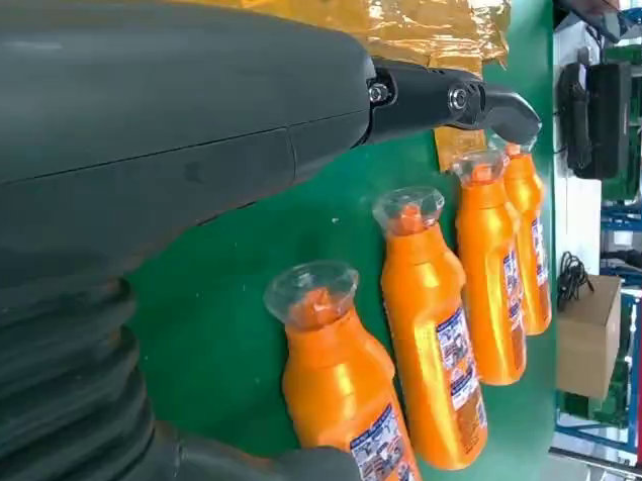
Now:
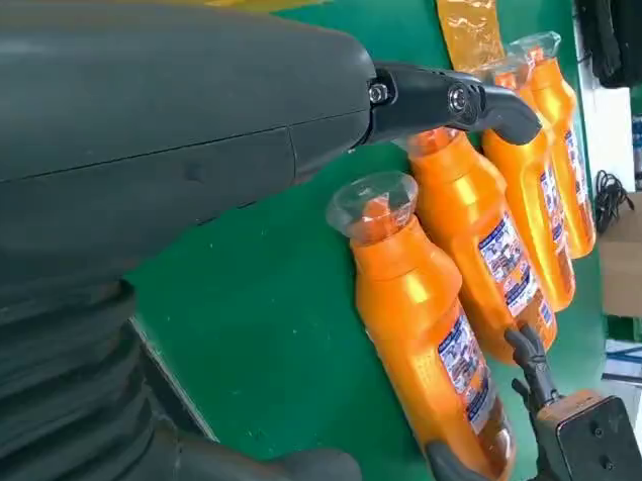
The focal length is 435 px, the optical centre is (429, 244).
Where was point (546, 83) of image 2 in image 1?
[519, 175]
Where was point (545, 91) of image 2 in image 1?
[517, 181]
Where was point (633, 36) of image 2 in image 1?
[605, 137]
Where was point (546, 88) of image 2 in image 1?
[519, 179]
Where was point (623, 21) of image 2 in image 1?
[598, 123]
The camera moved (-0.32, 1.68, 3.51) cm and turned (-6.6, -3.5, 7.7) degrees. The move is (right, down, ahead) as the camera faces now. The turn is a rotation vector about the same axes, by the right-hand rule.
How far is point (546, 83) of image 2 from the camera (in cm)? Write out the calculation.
Same point in image 1: (519, 175)
Lens distortion: small
With the camera's turn undone = (519, 175) rotated by (6.6, 3.5, -7.7) degrees = (536, 107)
Parallax in y = 107 - 83 = 24 px
Pixels from centre = 107 - 244 = -137 px
Depth = (focal length * move down - pixels from centre * move ahead) / parallax = (435 * 1.68 - (-137) * 3.51) / 24 = (730.8 - (-480.87)) / 24 = 1211.67 / 24 = 50.5 cm
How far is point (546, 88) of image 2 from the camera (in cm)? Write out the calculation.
Same point in image 1: (519, 179)
Lens distortion: small
With the camera's turn undone = (519, 179) rotated by (6.6, 3.5, -7.7) degrees = (536, 112)
Parallax in y = 112 - 88 = 24 px
Pixels from centre = 112 - 244 = -132 px
Depth = (focal length * move down - pixels from centre * move ahead) / parallax = (435 * 1.68 - (-132) * 3.51) / 24 = (730.8 - (-463.32)) / 24 = 1194.12 / 24 = 49.8 cm
